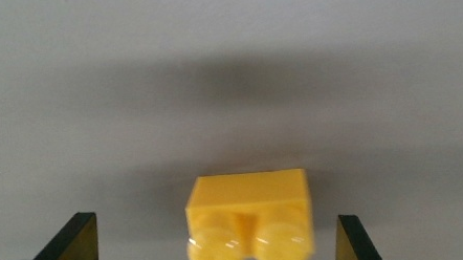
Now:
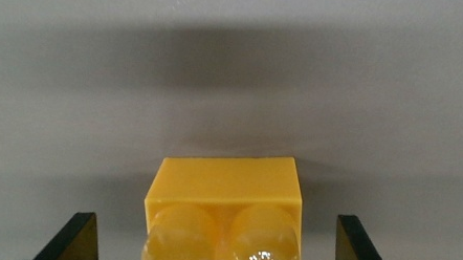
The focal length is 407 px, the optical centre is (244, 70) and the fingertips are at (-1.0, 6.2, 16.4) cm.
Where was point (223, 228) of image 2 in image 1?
[248, 227]
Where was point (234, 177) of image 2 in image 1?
[255, 187]
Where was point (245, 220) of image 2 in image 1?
[266, 220]
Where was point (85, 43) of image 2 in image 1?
[125, 81]
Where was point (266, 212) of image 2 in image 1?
[283, 212]
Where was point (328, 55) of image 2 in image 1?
[330, 78]
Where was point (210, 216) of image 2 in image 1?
[237, 218]
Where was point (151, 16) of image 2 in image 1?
[177, 54]
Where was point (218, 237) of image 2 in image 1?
[245, 234]
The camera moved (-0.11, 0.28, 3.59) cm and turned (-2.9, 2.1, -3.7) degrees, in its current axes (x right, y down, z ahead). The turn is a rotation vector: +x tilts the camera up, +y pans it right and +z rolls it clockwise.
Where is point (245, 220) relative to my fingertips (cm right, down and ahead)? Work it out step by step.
Match in image 1: (266, 220)
Lens distortion: small
With the camera's turn undone = (266, 220) rotated by (2.9, -2.1, 3.7) degrees = (242, 198)
Disparity in y = 198 - 220 = -22 px
Pixels from centre = 198 - 70 = 128 px
Depth = (focal length * move down - pixels from centre * move ahead) / disparity = (407 * 0.28 - 128 * 3.59) / (-22) = (113.96 - 459.52) / (-22) = -345.56 / (-22) = 15.7 cm
Right of the camera = (x - centre x) * depth / focal length = (245 - 244) * 15.7 / 407 = 0.0 cm
Down from the camera = (y - centre y) * depth / focal length = (220 - 70) * 15.7 / 407 = 5.8 cm
From the fingertips = (right, down, depth) - fingertips = (0.0, 5.8, 15.7) - (-1.0, 6.2, 16.4) = (1.0, -0.4, -0.7) cm
If I closed now, would that point be between the fingertips? yes
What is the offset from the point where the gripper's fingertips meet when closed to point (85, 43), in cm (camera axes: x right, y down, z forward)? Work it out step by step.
Match in image 1: (125, 81)
Lens distortion: small
With the camera's turn undone = (125, 81) rotated by (2.9, -2.1, 3.7) degrees = (109, 52)
Disparity in x = 109 - 85 = 24 px
Pixels from centre = 109 - 244 = -135 px
Depth = (focal length * move right - pixels from centre * move ahead) / disparity = (407 * (-0.11) - (-135) * 3.59) / 24 = (-44.77 - (-484.65)) / 24 = 439.88 / 24 = 18.3 cm
Right of the camera = (x - centre x) * depth / focal length = (85 - 244) * 18.3 / 407 = -7.1 cm
Down from the camera = (y - centre y) * depth / focal length = (43 - 70) * 18.3 / 407 = -1.2 cm
From the fingertips = (right, down, depth) - fingertips = (-7.1, -1.2, 18.3) - (-1.0, 6.2, 16.4) = (-6.1, -7.4, 1.9) cm
If I closed now, would that point be between the fingertips? no
